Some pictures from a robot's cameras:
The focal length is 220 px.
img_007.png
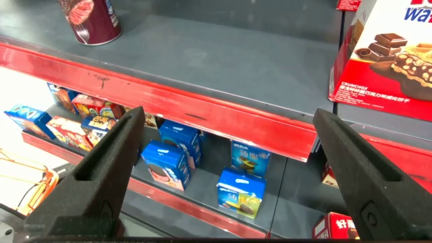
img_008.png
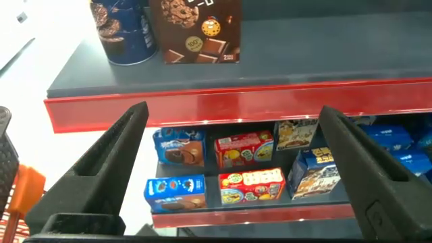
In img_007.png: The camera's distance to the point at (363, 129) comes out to 20.0cm.
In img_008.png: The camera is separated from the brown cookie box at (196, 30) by 23.0cm.
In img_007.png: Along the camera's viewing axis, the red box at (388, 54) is 17.1cm out.
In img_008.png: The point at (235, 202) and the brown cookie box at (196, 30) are 41.0cm apart.
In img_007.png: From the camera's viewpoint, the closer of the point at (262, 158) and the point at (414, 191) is the point at (414, 191).
